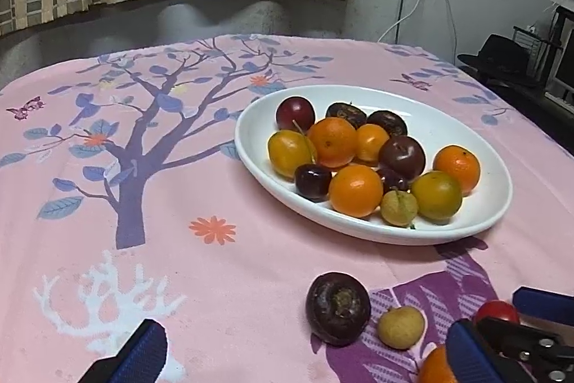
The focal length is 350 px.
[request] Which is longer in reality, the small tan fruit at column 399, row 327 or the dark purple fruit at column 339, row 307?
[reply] The dark purple fruit.
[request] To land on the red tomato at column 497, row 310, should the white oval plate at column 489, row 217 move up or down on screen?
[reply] Down.
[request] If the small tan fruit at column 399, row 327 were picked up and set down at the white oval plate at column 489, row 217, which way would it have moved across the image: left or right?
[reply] Right.
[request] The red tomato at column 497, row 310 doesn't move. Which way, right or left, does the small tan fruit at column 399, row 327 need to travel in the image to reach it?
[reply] Right.
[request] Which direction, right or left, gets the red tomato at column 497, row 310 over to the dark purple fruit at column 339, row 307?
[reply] Left.
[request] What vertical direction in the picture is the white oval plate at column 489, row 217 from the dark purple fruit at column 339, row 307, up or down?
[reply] Up.
